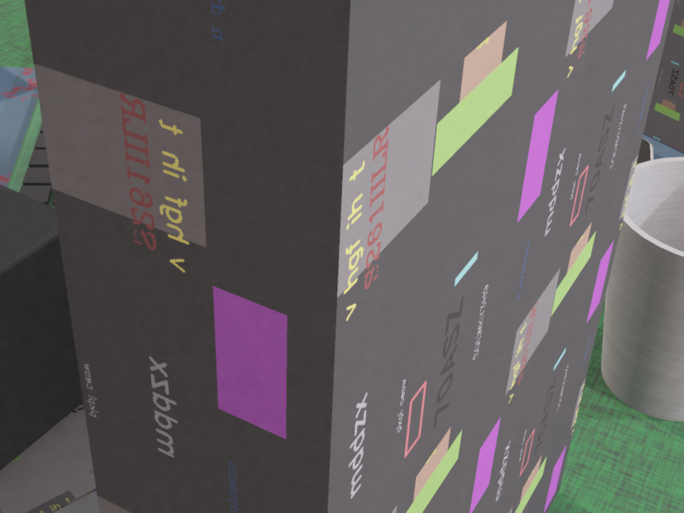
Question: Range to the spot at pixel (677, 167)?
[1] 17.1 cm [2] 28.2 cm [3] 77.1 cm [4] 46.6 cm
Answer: 4

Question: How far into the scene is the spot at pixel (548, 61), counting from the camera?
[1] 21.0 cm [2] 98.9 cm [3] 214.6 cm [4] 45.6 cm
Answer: 1

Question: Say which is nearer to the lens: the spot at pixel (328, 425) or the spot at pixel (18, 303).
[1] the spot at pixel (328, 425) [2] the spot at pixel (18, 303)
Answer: 1

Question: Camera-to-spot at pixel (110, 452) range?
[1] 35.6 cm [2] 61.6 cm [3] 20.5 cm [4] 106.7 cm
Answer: 3

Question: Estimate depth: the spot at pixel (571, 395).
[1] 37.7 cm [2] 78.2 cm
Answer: 1

